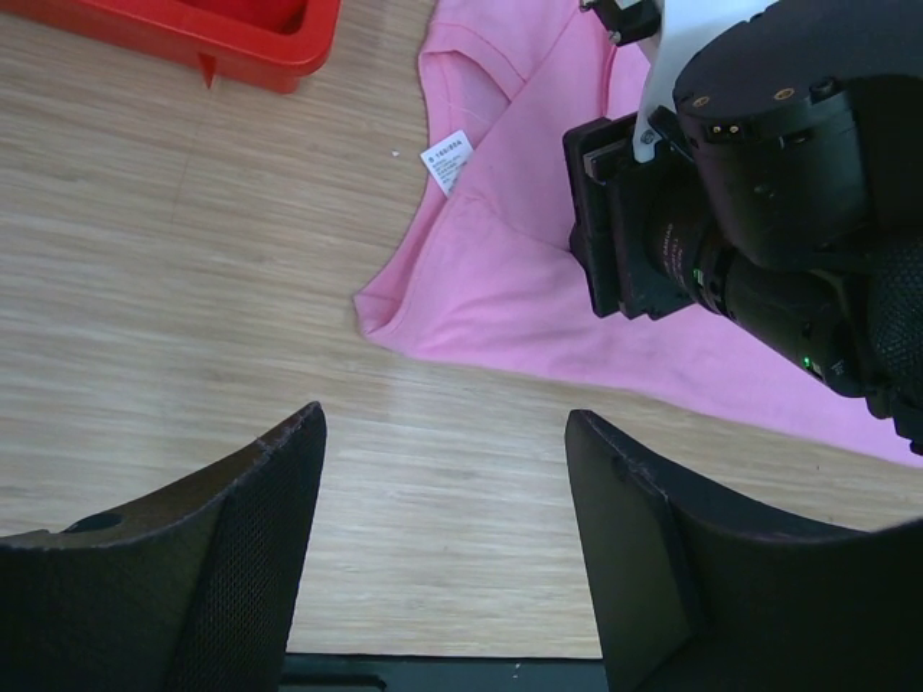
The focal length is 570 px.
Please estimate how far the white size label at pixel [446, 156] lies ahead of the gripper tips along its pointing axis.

228 millimeters.

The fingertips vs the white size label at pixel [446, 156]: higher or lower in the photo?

Lower.

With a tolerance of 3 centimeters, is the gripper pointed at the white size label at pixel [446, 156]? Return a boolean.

False

